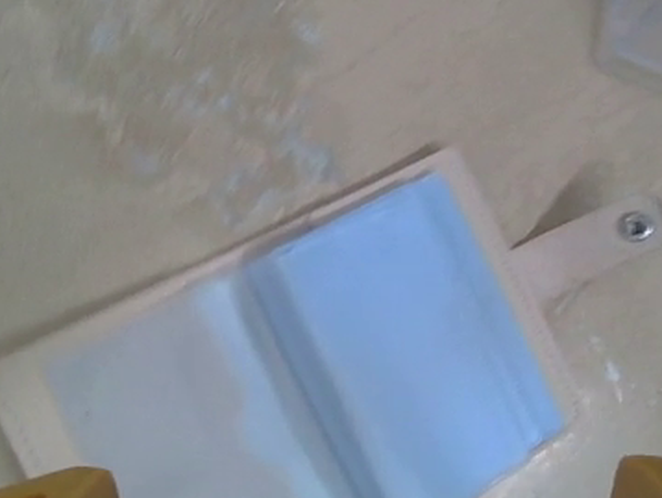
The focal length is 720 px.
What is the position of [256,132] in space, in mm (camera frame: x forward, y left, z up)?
(229, 24, 37)

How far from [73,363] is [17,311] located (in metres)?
0.021

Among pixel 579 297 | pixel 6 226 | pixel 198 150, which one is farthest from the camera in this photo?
pixel 579 297

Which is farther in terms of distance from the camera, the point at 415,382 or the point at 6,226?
the point at 415,382

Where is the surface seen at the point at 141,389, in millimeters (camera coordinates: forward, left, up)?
(207, 54, -40)

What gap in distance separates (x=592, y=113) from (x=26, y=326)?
0.691 ft

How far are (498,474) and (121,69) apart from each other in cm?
17.2

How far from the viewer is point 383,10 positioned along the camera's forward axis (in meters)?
0.250

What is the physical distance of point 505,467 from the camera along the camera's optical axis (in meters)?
0.231

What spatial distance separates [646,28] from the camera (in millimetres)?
287

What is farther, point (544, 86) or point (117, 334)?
point (544, 86)

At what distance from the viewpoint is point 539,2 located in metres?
0.272

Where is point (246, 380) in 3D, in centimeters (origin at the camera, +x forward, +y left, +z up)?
(21.7, 2.5, -3.9)

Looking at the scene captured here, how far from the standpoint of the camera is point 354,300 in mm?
225

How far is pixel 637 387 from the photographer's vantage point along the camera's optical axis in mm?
260

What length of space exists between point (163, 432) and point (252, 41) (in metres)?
0.124

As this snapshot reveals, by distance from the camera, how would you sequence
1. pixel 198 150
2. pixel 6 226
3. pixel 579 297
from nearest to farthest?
pixel 6 226, pixel 198 150, pixel 579 297

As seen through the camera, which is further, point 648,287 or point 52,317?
point 648,287

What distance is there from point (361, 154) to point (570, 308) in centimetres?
9.3

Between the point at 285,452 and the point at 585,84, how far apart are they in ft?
0.577

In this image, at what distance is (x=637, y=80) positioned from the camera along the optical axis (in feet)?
0.923

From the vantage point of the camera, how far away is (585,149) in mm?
268

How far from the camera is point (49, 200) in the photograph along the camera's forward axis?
207 millimetres
